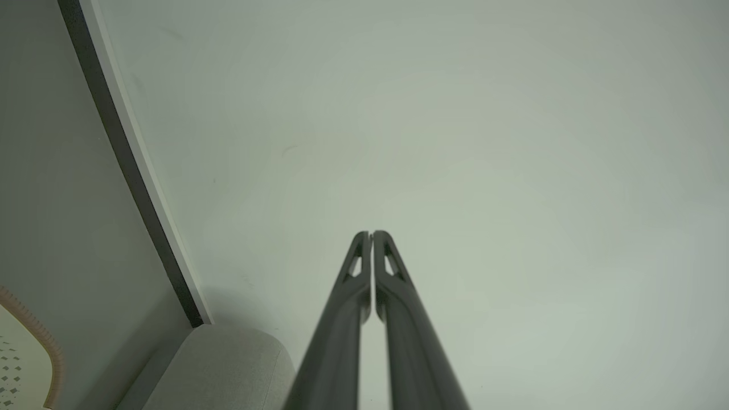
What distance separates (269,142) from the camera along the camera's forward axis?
1.803 ft

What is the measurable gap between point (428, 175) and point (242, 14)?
431mm

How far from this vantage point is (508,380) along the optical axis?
89.5 cm

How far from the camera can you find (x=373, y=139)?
1.763 feet

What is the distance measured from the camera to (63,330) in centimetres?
43.5

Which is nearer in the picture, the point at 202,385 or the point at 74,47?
the point at 74,47

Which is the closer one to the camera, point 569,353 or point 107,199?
point 107,199

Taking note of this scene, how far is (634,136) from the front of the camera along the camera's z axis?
48.6 centimetres

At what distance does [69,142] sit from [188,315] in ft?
1.731

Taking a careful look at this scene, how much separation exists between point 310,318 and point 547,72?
2.664ft

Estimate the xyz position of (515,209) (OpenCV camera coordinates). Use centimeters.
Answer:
(32.7, 2.6, 58.8)

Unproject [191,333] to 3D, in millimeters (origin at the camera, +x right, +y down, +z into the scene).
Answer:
(-388, 312, 627)

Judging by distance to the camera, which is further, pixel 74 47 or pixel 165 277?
pixel 165 277

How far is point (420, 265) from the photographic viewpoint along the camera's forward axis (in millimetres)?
687

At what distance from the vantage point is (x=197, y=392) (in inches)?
20.43

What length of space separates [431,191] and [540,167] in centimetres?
21.4

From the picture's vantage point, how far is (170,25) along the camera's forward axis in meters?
0.455
